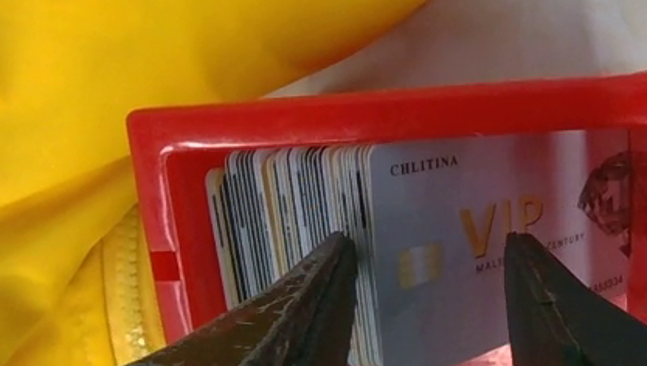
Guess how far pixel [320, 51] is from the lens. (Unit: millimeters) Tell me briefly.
Roughly 183mm from the viewpoint.
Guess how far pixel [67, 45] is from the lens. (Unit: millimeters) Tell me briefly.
Roughly 190mm from the viewpoint.
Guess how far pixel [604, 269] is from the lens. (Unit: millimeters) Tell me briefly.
Roughly 174mm from the viewpoint.
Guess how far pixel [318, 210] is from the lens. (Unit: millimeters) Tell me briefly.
Roughly 141mm from the viewpoint.
